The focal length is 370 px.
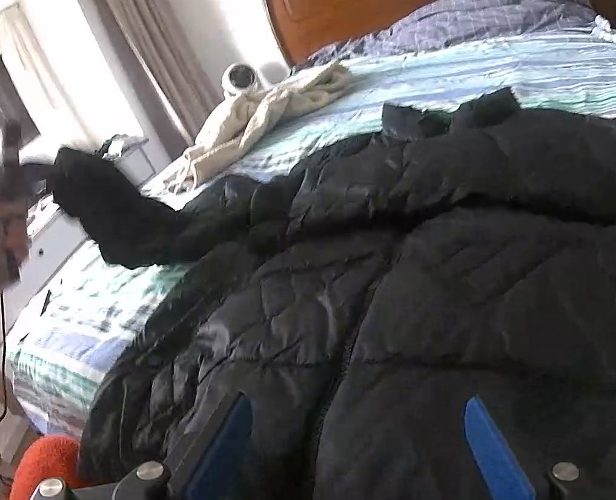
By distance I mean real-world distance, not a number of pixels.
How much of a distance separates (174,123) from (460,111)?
2177mm

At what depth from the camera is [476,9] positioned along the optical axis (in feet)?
3.858

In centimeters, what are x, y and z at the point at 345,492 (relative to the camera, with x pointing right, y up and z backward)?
(1.4, -10.7, -13.9)

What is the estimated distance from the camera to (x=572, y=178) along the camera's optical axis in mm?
281

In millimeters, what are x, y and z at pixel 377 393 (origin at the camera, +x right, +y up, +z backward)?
(32, -68, -167)

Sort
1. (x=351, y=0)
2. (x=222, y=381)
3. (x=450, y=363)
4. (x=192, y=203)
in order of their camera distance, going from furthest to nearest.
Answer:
(x=351, y=0) → (x=192, y=203) → (x=222, y=381) → (x=450, y=363)

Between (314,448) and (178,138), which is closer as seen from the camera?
(314,448)

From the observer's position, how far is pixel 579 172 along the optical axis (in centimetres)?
28.6

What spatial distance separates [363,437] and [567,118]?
46.0cm

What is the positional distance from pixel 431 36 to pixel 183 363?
1.527m

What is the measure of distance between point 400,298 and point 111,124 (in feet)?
8.673

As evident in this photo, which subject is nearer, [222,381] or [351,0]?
[222,381]

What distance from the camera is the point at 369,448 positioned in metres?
0.146

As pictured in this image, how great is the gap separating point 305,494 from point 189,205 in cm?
50.7

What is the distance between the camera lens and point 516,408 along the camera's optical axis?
0.130 m

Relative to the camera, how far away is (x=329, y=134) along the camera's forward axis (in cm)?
71.3

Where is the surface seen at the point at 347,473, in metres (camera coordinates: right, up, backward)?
(0.016, -0.099, -0.144)

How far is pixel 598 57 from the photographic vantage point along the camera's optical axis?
661mm

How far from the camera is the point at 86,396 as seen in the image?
0.343m

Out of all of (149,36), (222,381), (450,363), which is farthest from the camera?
(149,36)

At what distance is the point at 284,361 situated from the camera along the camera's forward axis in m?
0.216

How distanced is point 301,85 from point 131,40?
1.662 m

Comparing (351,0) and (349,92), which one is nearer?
(349,92)
